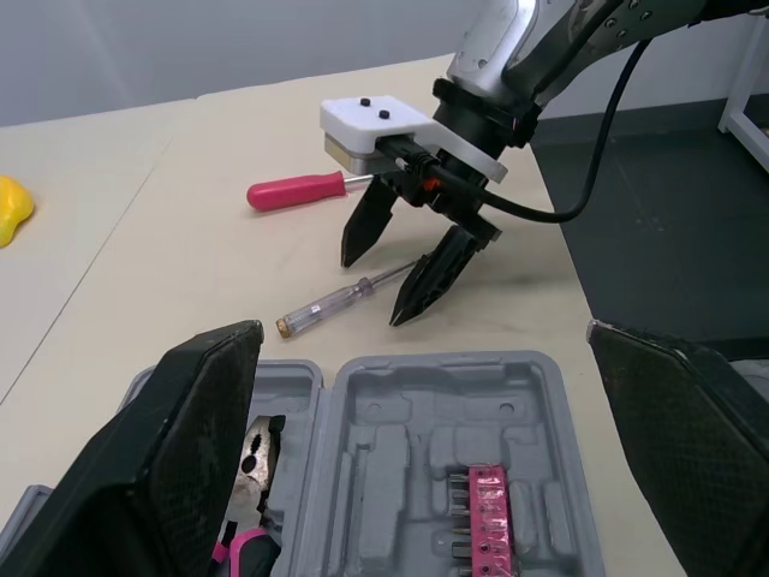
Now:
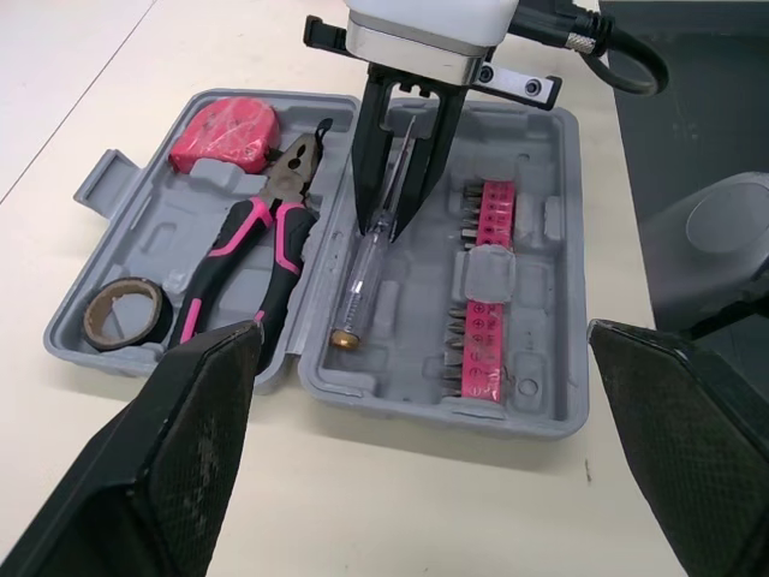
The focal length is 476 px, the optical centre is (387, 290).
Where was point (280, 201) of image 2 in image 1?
[234, 525]
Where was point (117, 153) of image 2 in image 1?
[39, 488]
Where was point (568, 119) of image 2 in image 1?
[547, 364]
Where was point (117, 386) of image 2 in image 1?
out of view
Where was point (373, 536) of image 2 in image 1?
out of view
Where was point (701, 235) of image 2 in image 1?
hidden
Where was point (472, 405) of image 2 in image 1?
out of view
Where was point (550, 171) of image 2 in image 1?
[541, 435]
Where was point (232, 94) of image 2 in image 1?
hidden
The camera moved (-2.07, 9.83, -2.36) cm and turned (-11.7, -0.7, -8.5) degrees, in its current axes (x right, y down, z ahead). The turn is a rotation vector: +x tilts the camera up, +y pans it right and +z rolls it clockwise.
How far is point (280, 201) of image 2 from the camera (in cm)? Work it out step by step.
Match in image 1: (234, 525)
Lens distortion: small
Without the rotation = (234, 525) rotated by (11.7, 0.7, 8.5) degrees = (227, 391)
Disparity in y = 391 - 201 = 190 px
Pixels from centre = 391 - 290 = 101 px
Depth = (focal length * move down - pixels from centre * move ahead) / disparity = (476 * 9.83 - 101 * (-2.36)) / 190 = (4679.08 - (-238.36)) / 190 = 4917.44 / 190 = 25.9 cm
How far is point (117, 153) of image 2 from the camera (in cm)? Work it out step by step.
Match in image 1: (39, 488)
Lens distortion: small
Without the rotation = (39, 488) rotated by (11.7, 0.7, 8.5) degrees = (48, 332)
Disparity in y = 332 - 153 = 179 px
Pixels from centre = 332 - 290 = 42 px
Depth = (focal length * move down - pixels from centre * move ahead) / disparity = (476 * 9.83 - 42 * (-2.36)) / 179 = (4679.08 - (-99.12)) / 179 = 4778.2 / 179 = 26.7 cm
